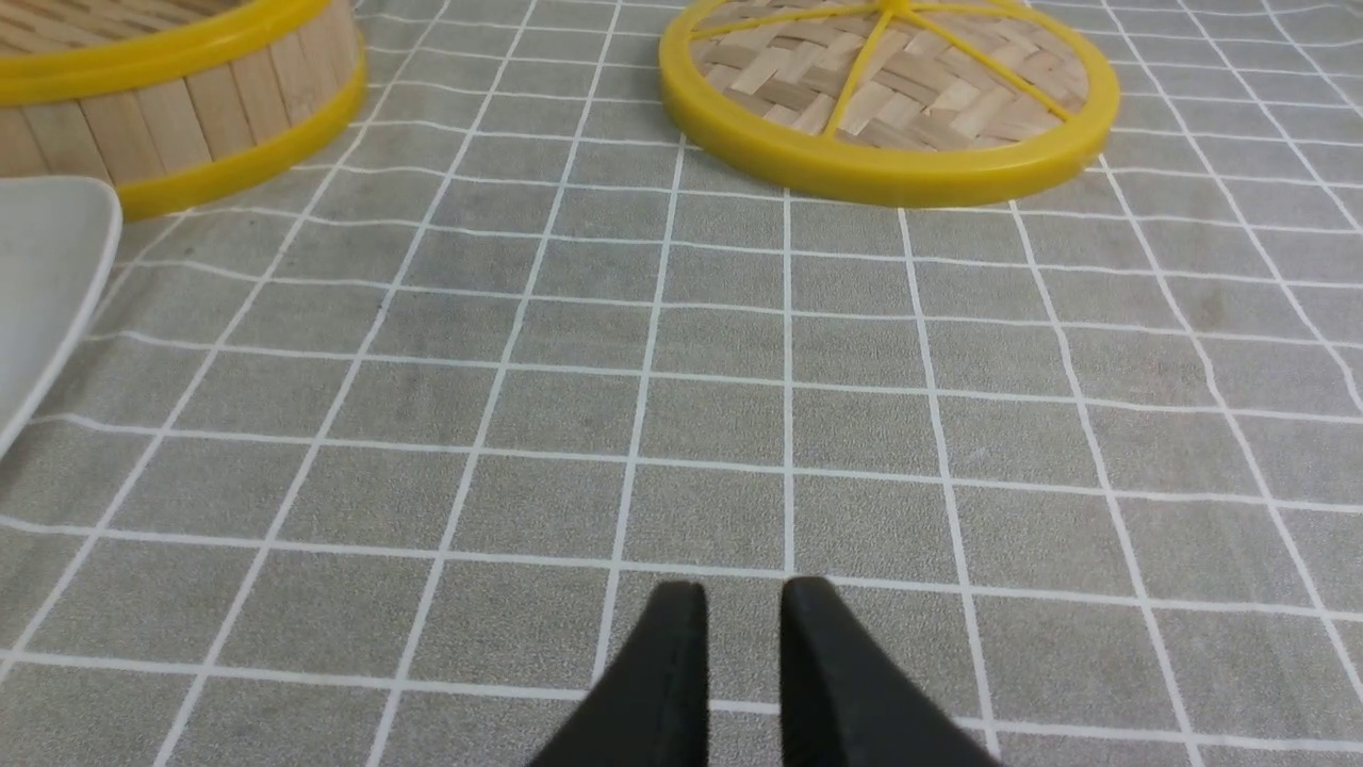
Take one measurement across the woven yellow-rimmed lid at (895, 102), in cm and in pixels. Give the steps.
True size ≈ 21.3 cm
Edge pixels: (666, 102), (1117, 102)
Size in the image = 1117 - 666 = 451 px
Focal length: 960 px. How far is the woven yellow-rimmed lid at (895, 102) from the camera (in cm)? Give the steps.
Depth = focal length × true size / size in the image = 960 × 21.3 / 451 = 45.3 cm
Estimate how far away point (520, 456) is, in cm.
30.0
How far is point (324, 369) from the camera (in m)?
0.326
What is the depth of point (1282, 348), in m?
0.351
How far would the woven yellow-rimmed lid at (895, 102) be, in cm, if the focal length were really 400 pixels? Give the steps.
Depth = focal length × true size / size in the image = 400 × 21.3 / 451 = 18.9 cm
